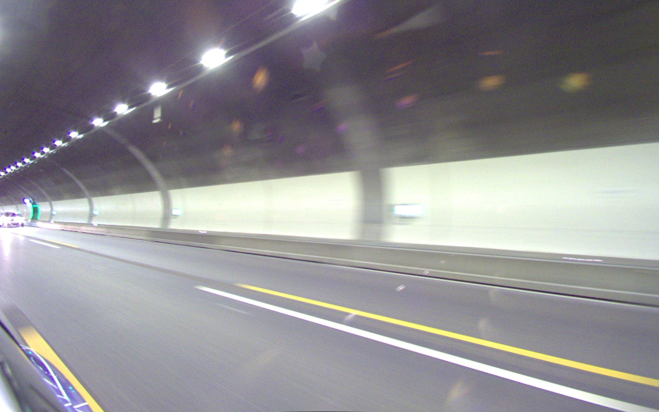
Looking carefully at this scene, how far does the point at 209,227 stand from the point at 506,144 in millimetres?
18609

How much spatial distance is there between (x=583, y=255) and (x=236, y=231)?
1694 centimetres

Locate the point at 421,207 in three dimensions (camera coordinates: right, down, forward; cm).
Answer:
(374, 8, 1318)

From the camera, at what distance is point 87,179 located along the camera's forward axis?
3648 cm

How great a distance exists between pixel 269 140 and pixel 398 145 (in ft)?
21.5

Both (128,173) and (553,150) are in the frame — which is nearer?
(553,150)

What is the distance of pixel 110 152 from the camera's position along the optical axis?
27764 millimetres

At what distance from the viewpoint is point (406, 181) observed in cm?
1349

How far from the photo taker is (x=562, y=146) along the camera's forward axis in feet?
32.6

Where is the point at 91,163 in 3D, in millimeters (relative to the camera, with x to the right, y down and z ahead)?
(-21686, -3768, 31915)

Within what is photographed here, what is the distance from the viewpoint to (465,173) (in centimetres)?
1194

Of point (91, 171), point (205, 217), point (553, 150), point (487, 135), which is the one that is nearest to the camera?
point (553, 150)

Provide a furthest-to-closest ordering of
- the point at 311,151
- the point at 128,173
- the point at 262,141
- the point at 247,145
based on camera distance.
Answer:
the point at 128,173, the point at 247,145, the point at 262,141, the point at 311,151

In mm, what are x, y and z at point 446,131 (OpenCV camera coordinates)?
(4175, -2446, 11762)

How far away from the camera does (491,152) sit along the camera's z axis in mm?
11204

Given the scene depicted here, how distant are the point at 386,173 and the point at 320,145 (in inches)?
131

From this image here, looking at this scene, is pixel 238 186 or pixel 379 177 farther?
pixel 238 186

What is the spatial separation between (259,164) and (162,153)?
929 centimetres

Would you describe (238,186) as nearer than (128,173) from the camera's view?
Yes

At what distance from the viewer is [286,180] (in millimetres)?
17905

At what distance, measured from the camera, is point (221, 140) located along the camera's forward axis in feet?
62.4

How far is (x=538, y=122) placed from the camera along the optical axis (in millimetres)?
10041

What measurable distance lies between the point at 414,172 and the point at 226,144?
1096 cm
